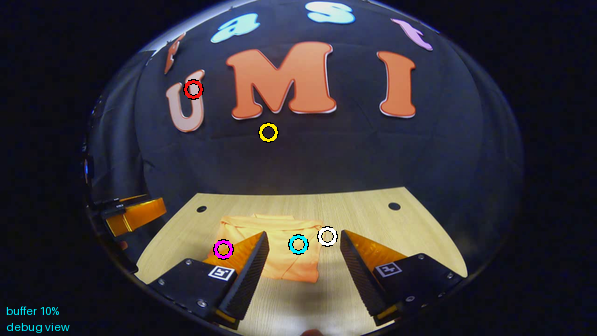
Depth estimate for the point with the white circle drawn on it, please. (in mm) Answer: ~407 millimetres
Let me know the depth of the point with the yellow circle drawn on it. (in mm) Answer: ~493 millimetres
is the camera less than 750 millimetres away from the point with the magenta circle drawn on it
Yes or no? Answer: yes
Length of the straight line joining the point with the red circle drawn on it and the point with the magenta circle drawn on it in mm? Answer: ~664 millimetres
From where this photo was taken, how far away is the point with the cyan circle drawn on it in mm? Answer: ~364 millimetres
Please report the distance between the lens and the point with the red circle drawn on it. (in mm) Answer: ~389 millimetres
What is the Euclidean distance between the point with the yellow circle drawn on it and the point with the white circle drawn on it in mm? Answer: ~426 millimetres
